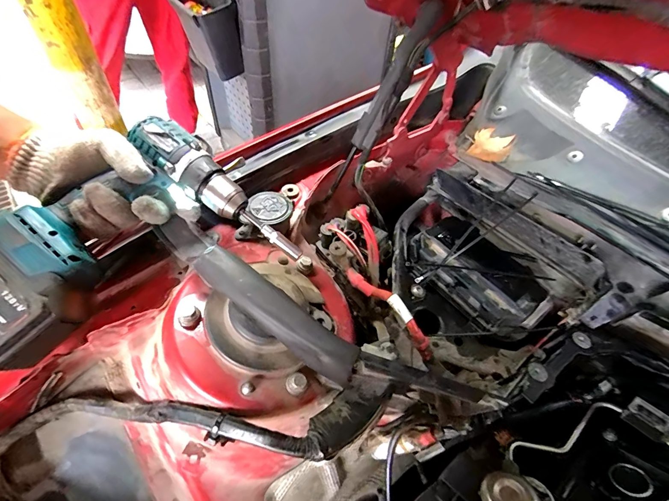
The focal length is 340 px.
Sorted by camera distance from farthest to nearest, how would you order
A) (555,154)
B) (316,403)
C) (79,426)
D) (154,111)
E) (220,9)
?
(154,111), (220,9), (555,154), (79,426), (316,403)

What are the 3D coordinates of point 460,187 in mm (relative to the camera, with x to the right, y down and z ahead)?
(195, -99, 524)

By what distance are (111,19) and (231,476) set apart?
148.6 centimetres

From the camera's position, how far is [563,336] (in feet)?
1.293

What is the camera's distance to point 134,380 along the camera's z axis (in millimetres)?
356

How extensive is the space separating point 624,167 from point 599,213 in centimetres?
7.6

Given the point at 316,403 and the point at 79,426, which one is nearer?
the point at 316,403

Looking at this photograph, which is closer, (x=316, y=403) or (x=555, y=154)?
(x=316, y=403)

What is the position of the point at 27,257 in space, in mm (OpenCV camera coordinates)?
(-263, 6, 288)

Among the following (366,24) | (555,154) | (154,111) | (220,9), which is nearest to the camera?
(555,154)

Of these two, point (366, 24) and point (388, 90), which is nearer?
point (388, 90)

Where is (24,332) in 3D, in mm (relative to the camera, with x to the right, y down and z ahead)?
(-252, 67, 274)

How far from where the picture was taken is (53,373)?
332 mm

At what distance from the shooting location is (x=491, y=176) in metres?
0.472

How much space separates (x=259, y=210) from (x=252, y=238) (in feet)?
0.119

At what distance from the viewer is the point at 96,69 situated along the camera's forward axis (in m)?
1.034

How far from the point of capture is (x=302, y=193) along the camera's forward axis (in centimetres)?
48.7

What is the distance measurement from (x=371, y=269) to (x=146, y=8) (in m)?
1.370

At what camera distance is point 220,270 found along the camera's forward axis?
0.325m

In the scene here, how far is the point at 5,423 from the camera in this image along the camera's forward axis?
328mm

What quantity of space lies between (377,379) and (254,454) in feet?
0.484

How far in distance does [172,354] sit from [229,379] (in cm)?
6.1

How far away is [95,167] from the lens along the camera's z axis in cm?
33.5
